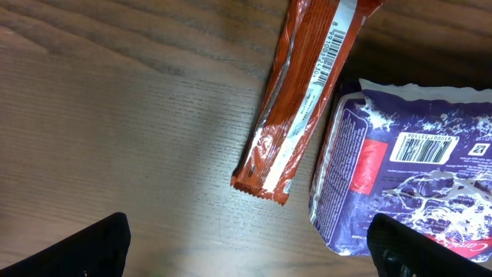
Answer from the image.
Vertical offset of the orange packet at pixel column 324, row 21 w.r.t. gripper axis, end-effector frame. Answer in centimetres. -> up by 7.0 cm
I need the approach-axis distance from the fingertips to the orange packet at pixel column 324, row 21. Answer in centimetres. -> ~7.6 cm
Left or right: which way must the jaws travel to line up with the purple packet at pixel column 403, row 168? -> right
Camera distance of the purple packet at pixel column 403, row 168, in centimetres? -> ~14.4 cm
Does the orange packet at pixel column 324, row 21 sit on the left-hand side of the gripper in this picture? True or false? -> false
